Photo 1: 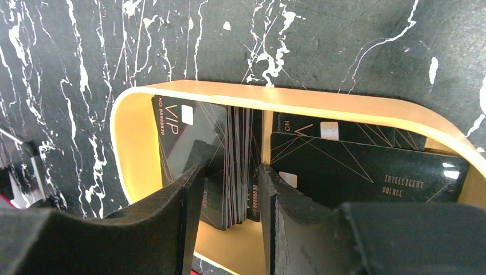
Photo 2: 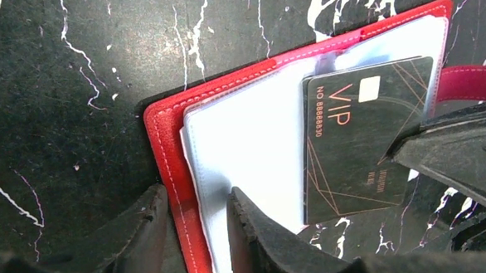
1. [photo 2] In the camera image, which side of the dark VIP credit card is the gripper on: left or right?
left
